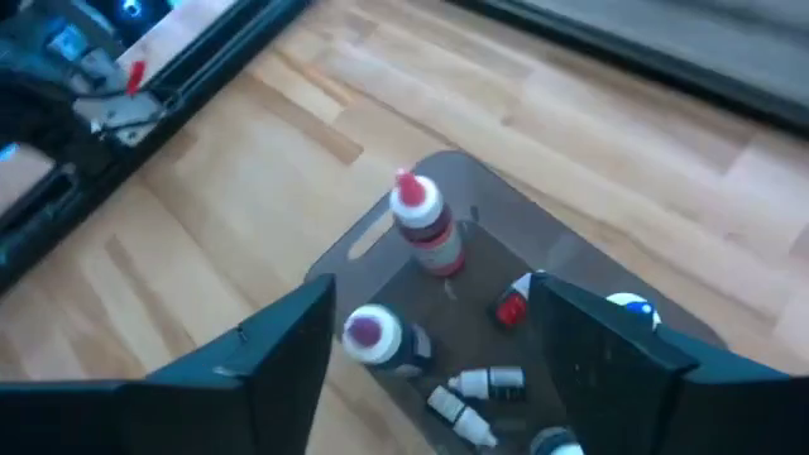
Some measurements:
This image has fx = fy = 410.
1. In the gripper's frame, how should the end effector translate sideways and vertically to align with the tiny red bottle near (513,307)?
right 6.6 cm and down 9.9 cm
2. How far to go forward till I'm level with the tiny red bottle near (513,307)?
15.4 cm
